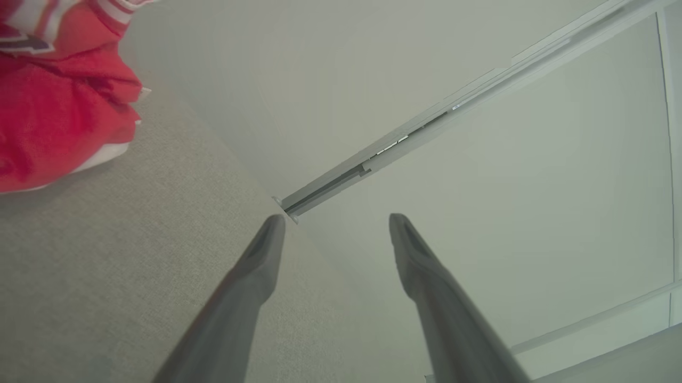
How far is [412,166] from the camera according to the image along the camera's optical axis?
2.317 ft

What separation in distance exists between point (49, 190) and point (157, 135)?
11.9cm

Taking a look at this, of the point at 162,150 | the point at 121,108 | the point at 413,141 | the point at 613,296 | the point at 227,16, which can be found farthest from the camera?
the point at 613,296

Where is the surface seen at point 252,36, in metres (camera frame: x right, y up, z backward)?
(-0.192, 0.356, -0.558)

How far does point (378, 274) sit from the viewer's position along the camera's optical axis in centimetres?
87.0

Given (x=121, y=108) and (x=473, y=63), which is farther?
(x=473, y=63)

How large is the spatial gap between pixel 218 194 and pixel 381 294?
754mm

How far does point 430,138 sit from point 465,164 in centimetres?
12.7

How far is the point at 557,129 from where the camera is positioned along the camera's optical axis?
0.65 m

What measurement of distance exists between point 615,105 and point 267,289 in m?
0.92

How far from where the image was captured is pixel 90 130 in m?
0.15

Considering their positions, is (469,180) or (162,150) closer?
(162,150)

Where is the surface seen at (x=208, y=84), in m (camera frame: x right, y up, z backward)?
(-0.310, 0.271, -0.601)

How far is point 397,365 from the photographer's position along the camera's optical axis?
50.2cm

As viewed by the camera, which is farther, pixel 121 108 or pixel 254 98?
pixel 254 98

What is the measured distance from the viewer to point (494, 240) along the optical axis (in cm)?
80.4

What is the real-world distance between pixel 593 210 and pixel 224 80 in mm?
1071

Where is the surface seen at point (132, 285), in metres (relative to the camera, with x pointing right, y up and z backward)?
(-0.135, -0.055, -0.165)

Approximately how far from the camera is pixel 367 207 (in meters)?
0.76

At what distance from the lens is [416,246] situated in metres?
0.09

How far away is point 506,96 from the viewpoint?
0.62 meters

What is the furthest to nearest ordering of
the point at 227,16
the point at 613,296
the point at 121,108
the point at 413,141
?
the point at 613,296
the point at 413,141
the point at 227,16
the point at 121,108

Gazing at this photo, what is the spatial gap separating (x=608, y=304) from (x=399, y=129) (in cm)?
100.6
